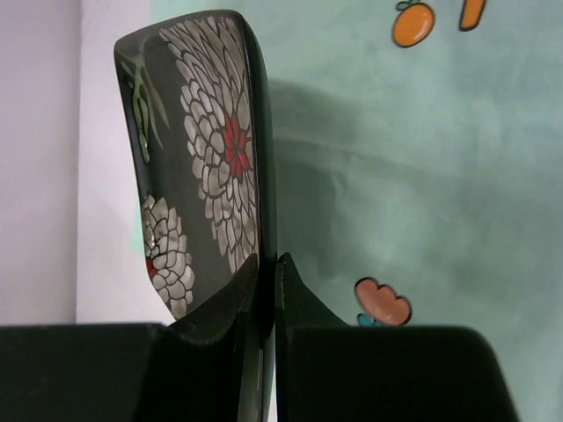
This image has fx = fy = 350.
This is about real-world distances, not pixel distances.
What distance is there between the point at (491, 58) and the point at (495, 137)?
3.2cm
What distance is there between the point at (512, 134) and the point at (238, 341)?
13.4cm
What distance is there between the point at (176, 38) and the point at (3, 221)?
57.7cm
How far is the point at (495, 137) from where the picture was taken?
13.8cm
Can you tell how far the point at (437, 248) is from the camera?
15.8cm
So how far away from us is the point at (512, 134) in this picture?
13.4cm
